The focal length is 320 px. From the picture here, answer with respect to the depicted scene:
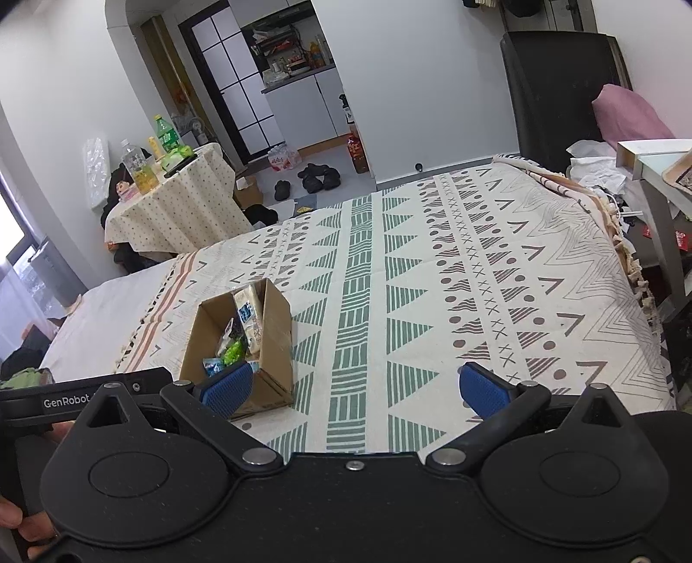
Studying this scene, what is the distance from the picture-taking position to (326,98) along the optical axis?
8.245ft

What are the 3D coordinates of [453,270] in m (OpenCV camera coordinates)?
(0.172, -0.024, 0.548)

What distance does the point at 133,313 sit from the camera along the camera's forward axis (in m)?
0.850

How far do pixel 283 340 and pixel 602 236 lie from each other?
562 mm

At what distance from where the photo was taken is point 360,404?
0.416m

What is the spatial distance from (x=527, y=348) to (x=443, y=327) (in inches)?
5.07

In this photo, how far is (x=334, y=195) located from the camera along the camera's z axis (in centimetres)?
203.0

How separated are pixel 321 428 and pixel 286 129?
290.1 cm

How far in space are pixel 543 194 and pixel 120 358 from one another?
110.6 cm

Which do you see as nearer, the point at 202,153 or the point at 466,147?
the point at 202,153

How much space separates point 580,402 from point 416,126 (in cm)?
178.6

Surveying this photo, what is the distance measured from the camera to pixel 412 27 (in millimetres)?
1207

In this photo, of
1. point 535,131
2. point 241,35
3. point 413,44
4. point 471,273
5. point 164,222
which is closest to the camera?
point 471,273

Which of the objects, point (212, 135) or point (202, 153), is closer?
point (202, 153)

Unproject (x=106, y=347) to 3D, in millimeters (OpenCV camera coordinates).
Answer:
(-765, 194, 763)

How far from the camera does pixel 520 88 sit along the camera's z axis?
24.83 inches

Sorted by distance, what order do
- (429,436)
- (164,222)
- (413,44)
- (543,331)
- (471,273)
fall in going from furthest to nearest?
(413,44)
(164,222)
(471,273)
(543,331)
(429,436)

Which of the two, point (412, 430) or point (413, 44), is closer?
point (412, 430)

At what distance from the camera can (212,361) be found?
0.495 m

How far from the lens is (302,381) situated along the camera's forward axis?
1.553 feet

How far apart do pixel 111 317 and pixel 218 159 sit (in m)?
0.741

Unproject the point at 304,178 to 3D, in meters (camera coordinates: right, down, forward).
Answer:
(-0.360, -0.758, 2.203)

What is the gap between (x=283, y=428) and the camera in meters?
0.421
